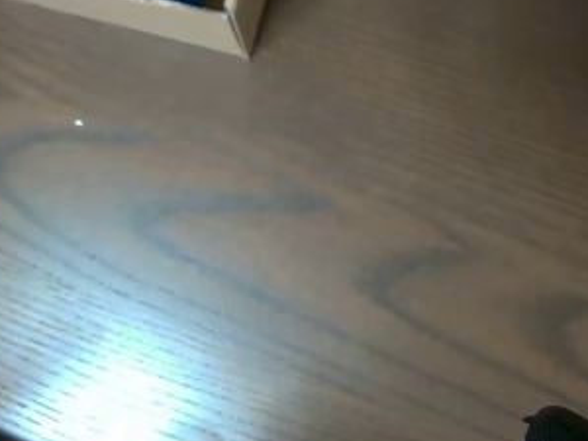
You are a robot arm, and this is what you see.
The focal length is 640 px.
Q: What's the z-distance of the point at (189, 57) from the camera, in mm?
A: 359 millimeters
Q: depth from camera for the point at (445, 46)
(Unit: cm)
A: 36.1 centimeters
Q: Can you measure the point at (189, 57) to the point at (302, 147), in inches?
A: 3.3 inches
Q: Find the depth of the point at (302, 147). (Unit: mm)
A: 363 millimeters
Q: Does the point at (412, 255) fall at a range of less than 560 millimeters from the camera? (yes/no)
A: yes
